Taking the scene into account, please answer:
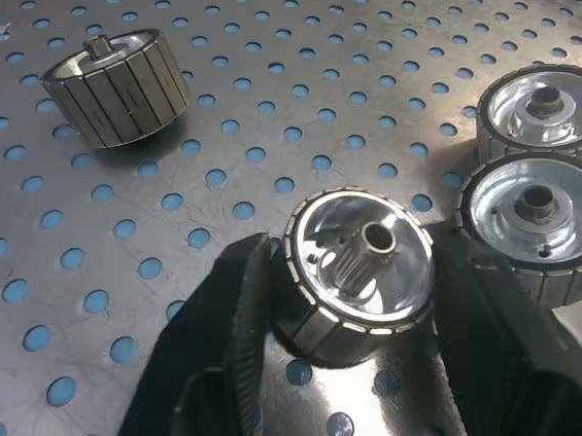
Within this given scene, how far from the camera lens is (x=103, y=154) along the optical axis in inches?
5.09

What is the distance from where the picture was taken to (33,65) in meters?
0.151

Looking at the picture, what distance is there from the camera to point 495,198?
9.7cm

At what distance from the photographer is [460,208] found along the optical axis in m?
0.098

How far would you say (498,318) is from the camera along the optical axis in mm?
72

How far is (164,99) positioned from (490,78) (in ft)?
0.398

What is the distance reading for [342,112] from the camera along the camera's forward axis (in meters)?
0.141

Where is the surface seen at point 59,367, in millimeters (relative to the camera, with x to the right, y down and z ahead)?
(-54, 35, 95)

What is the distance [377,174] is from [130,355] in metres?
0.086

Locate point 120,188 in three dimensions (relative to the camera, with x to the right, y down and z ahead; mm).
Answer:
(-51, -9, 122)

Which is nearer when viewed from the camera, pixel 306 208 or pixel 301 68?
pixel 306 208

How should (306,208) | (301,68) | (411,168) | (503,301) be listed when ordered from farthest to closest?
1. (301,68)
2. (411,168)
3. (306,208)
4. (503,301)

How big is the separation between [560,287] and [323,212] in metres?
0.057

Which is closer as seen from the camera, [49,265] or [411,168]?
[49,265]

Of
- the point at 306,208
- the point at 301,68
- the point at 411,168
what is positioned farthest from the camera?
the point at 301,68

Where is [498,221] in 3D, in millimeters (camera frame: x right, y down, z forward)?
(49, 1, 94)

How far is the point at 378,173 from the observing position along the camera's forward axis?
128 millimetres

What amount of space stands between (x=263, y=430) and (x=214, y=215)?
0.057m

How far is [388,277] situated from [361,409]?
0.102 ft

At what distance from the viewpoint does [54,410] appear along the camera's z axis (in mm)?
91

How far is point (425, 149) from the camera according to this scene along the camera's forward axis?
13.4 cm

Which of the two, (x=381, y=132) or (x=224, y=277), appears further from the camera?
(x=381, y=132)

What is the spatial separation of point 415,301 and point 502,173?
1.58 inches
